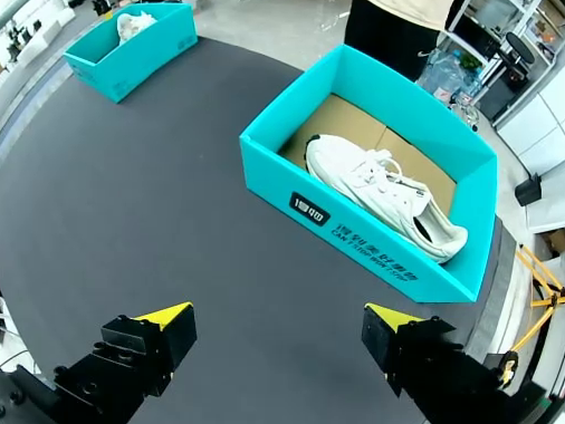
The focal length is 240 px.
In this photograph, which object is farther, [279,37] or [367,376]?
[279,37]

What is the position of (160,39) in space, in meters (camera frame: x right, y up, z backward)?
(-0.306, 0.443, -0.415)

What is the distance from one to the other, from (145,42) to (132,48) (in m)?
0.039

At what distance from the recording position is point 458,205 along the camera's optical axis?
382 millimetres

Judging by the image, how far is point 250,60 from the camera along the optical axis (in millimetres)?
502

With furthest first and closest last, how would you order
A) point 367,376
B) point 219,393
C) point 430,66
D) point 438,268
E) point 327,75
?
point 430,66
point 327,75
point 367,376
point 219,393
point 438,268

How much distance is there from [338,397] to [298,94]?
485 mm

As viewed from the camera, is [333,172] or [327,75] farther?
[327,75]

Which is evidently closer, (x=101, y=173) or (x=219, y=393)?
(x=219, y=393)

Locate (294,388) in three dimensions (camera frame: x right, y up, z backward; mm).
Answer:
(19, -276, -291)

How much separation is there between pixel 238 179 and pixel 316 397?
39.1 cm

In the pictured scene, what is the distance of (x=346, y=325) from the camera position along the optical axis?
0.330 m

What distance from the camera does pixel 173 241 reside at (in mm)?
351

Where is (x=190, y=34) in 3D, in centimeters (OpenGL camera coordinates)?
(-25.4, 50.3, -48.0)

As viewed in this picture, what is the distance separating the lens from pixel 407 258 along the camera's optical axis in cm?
25.0

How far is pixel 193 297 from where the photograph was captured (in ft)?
1.071

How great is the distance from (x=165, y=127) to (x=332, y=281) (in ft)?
1.417

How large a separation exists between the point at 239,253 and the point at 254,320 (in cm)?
10.6

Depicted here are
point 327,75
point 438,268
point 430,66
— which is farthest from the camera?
point 430,66

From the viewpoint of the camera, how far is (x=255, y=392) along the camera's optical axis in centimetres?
28.5

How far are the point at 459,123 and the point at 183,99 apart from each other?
1.850ft

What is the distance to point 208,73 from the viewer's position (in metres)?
0.479

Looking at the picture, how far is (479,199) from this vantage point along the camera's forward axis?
1.035 ft
